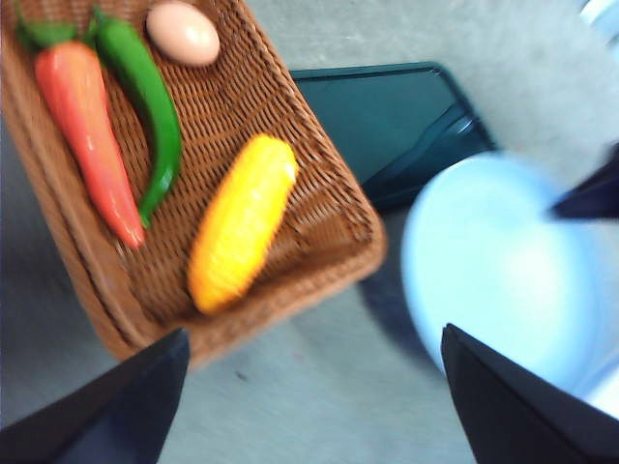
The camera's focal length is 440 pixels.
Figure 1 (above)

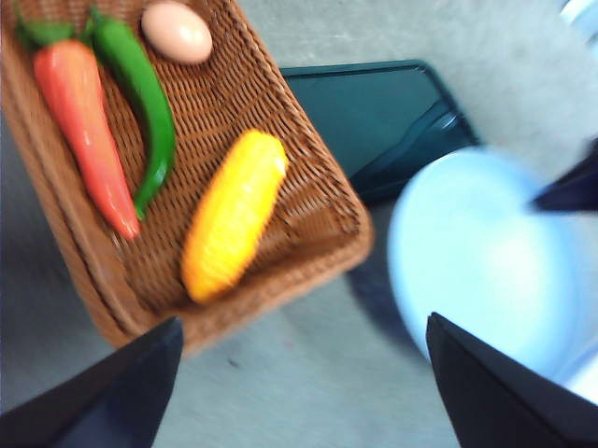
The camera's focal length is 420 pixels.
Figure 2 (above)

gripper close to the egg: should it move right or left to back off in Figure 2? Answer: right
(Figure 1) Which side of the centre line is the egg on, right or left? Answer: left
